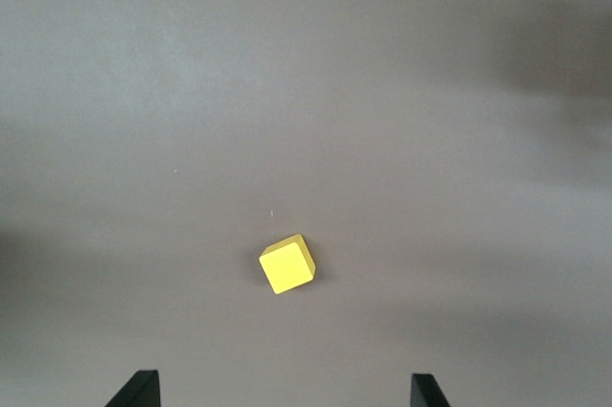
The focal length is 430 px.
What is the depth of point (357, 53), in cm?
49.4
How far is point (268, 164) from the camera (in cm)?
52.6
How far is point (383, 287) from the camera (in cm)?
54.7
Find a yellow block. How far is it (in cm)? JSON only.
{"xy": [286, 260], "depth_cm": 49.5}
